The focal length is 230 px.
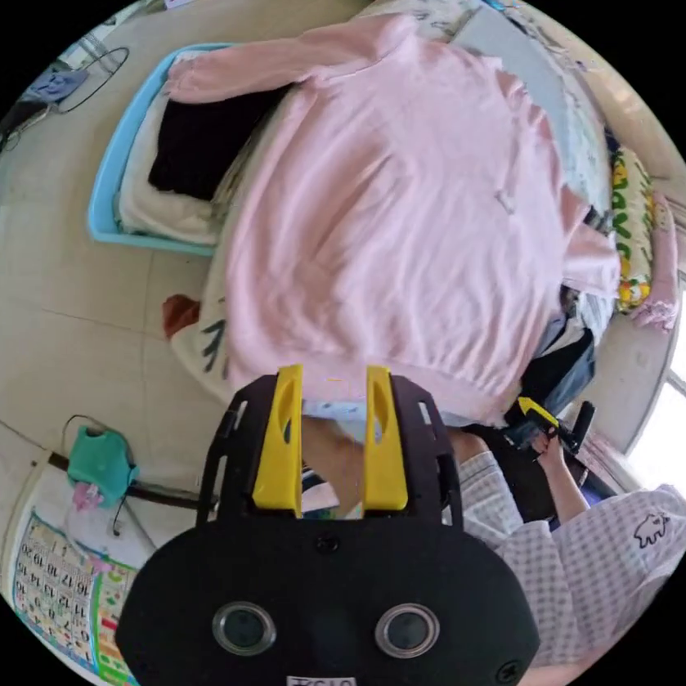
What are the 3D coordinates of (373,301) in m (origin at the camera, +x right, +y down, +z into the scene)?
(0.033, -0.046, 0.250)

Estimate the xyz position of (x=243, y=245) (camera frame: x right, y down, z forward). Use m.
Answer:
(-0.102, -0.102, 0.214)

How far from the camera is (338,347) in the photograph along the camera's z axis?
264 mm

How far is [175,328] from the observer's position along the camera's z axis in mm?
314

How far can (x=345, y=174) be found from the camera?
0.687ft

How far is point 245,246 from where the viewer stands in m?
0.215

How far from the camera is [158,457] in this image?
697 mm

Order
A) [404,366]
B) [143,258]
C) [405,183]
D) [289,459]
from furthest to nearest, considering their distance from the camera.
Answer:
[143,258], [404,366], [405,183], [289,459]

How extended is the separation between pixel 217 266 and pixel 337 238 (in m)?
0.149

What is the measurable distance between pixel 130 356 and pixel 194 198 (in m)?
0.577

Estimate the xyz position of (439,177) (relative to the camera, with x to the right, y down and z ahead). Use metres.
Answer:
(0.117, -0.201, 0.225)

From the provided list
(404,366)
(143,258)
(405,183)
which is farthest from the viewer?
(143,258)

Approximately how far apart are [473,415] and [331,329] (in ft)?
1.226

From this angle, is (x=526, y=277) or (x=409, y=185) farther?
(x=526, y=277)

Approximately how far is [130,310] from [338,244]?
2.430 feet

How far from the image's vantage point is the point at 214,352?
0.900 ft

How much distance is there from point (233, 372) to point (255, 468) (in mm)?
213

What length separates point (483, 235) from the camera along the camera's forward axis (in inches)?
10.57

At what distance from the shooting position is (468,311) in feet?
0.979

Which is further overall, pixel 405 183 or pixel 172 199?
pixel 172 199

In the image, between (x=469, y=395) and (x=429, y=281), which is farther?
(x=469, y=395)

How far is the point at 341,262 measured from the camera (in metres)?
0.228

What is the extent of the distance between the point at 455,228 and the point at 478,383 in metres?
0.262
